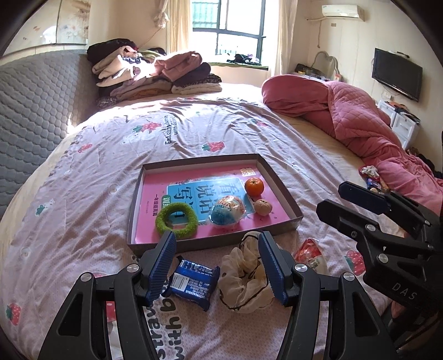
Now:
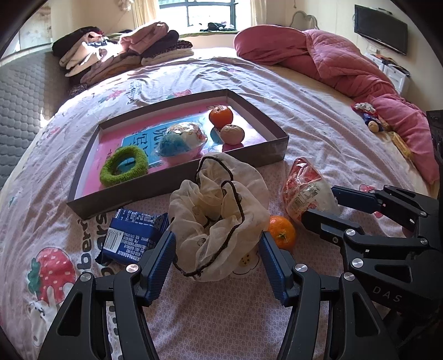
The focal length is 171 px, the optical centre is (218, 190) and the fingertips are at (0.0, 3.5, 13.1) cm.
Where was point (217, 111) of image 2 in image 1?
[253, 183]
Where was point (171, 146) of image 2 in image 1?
[223, 218]
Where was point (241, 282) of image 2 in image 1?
[261, 311]
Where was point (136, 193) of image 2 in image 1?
[191, 246]
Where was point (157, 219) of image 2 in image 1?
[214, 271]
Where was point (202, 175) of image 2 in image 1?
[246, 248]
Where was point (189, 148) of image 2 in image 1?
[235, 220]
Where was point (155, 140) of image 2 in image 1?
[199, 197]
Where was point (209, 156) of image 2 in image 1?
[253, 235]
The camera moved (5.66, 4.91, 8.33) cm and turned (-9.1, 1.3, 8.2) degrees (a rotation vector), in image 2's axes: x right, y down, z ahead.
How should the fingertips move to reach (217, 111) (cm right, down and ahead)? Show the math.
Same point in image 1: (253, 183)
Lens distortion: too large to triangulate
Estimated depth ≈ 25.3 cm
Right of the camera ≈ -0.2 cm
Down from the camera ≈ -12.6 cm
From the fingertips = (right, down, depth) − fingertips = (-0.2, -12.6, 25.3) − (0.0, 3.5, 13.1) = (-0.2, -16.1, 12.2) cm
Between the fingers? no
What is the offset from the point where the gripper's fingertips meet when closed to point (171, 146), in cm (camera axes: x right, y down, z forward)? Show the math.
Same point in image 1: (223, 218)
Lens distortion: small
With the camera's turn undone = (223, 218) rotated by (9.1, -1.3, -8.2) degrees = (221, 190)
Shift in x = 221 − 171 = 50 px
Pixels from centre = 221 − 218 = 3 px
Depth = (focal length × move right − pixels from centre × move ahead) / shift = (171 × 5.66 − 3 × 8.33) / 50 = (967.86 − 24.99) / 50 = 942.87 / 50 = 18.9 cm
Right of the camera ≈ -5.5 cm
Down from the camera ≈ -5.0 cm
From the fingertips = (right, down, depth) − fingertips = (-5.5, -5.0, 18.9) − (0.0, 3.5, 13.1) = (-5.5, -8.5, 5.8) cm
Between the fingers? no
